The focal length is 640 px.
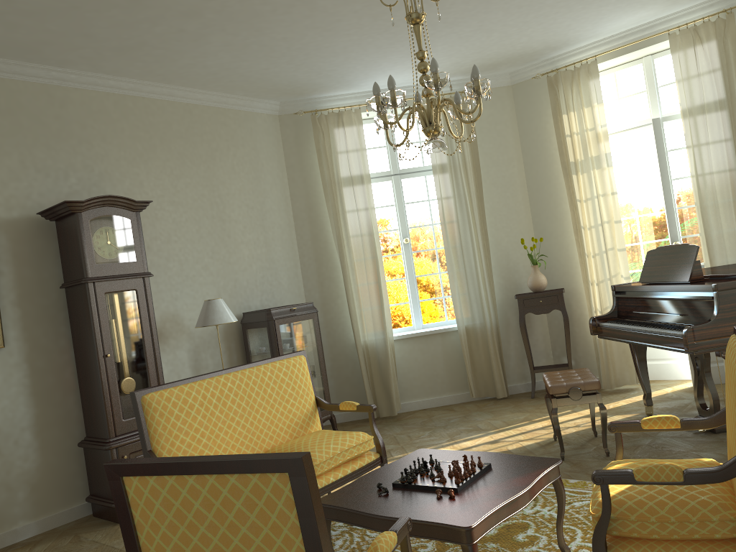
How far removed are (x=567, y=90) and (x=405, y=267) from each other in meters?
2.61

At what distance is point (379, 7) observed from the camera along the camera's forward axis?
4964 millimetres

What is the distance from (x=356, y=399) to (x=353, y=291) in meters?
1.22

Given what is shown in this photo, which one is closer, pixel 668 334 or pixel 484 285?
pixel 668 334

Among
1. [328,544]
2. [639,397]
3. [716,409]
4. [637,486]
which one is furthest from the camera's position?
[639,397]

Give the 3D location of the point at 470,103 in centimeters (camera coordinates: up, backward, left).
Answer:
(192, -709, -114)

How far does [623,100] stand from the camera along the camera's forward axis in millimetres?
6832

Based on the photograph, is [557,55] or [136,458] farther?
[557,55]

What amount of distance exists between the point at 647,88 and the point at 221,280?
15.8 feet

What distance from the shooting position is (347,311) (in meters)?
7.13

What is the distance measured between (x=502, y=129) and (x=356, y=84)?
178cm

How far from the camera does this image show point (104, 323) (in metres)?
4.83

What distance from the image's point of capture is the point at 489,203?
727 centimetres

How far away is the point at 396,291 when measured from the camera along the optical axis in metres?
7.49

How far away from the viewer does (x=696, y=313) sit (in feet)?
14.3

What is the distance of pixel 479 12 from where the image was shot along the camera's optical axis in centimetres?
536

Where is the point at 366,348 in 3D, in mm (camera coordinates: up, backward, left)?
(-795, -7014, 12)

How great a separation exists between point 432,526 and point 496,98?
18.8 feet

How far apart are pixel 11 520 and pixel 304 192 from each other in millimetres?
4125

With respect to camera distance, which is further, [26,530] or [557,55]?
[557,55]

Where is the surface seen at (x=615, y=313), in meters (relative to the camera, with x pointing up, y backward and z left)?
(-0.33, -5.54, -2.15)

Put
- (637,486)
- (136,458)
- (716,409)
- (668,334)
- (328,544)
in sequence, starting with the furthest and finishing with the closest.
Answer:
(716,409)
(668,334)
(637,486)
(136,458)
(328,544)

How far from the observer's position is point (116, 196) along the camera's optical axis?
4.95 meters
